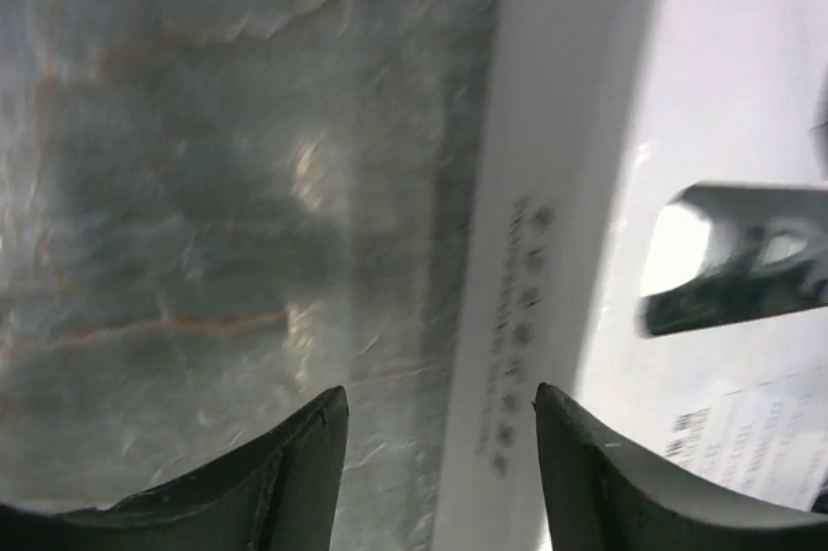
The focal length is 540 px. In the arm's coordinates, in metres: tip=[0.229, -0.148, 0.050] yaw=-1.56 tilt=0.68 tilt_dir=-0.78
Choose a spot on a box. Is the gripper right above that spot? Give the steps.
Box: at (638, 113)
Spot straight below the gripper: (378, 342)
Error right in the picture ≈ 0.041 m
Error up in the picture ≈ 0.074 m
Picture right, in the arm's axes = (cos(yaw), sin(yaw)) = (cos(-1.56), sin(-1.56)) = (0.011, -1.000)
Picture up, in the arm's axes = (-sin(yaw), cos(yaw)) = (1.000, 0.011)
Move = error right × picture right + error up × picture up = 0.041 × (0.011, -1.000) + 0.074 × (1.000, 0.011) = (0.074, -0.040) m
New position = tip + move = (0.229, -0.148) + (0.074, -0.040) = (0.303, -0.188) m
Length of the move = √(0.074² + (-0.040)²) = 0.084 m
Lined up (within 0.02 m)? 0.084 ≥ 0.02, so no
